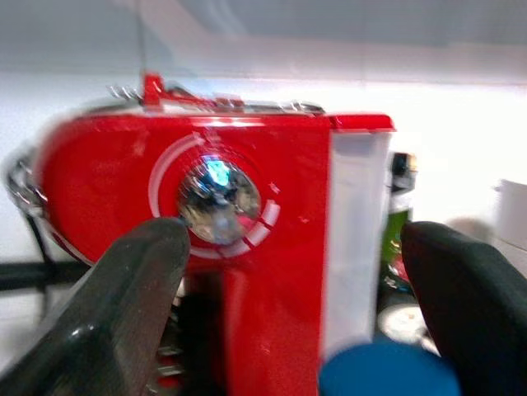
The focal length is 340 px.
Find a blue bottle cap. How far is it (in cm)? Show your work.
Position in the image: (388, 367)
Edge pixels: (323, 366), (449, 366)
Apparent span = 449 - 323 = 126 px
Actual span ≈ 2.8 cm
Distance from the camera = focal length * actual span / apparent span = 340 * 2.8 / 126 = 7.6 cm
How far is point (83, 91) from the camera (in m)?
0.367
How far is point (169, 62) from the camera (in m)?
0.389
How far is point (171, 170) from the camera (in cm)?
19.2
